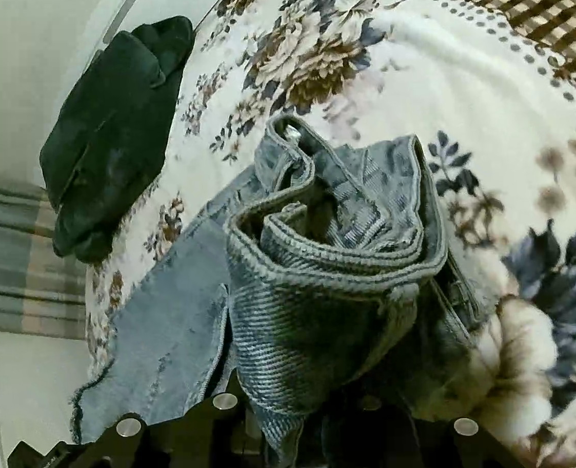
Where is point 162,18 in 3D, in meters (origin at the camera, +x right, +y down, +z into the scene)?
(-0.566, -0.986, 1.105)

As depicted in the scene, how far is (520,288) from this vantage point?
221 millimetres

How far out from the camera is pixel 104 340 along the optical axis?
97.2 centimetres

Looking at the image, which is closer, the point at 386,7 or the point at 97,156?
the point at 386,7

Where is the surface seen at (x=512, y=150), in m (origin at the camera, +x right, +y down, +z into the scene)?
(0.217, -0.087, 0.245)

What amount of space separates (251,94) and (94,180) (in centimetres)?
69.7

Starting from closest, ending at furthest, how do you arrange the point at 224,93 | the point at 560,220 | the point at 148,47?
the point at 560,220 < the point at 224,93 < the point at 148,47

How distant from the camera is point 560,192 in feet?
0.67

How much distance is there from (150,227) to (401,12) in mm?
791

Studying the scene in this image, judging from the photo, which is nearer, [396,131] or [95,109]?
[396,131]

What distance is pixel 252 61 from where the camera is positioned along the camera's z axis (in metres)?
0.66

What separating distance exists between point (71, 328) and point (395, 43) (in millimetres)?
1824

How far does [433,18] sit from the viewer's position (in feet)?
1.09

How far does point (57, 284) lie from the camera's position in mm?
1432

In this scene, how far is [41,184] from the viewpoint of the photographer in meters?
1.59

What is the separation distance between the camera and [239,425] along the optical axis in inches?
2.87

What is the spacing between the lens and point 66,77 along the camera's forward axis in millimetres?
1172

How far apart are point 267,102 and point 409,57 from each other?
0.950 feet

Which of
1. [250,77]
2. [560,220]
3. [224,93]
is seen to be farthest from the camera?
[224,93]

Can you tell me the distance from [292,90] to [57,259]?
174.8cm

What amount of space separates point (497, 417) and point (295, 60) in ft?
2.02

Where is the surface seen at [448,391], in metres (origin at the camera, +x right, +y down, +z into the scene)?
(0.151, 0.145, 0.243)

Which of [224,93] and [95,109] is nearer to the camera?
[224,93]
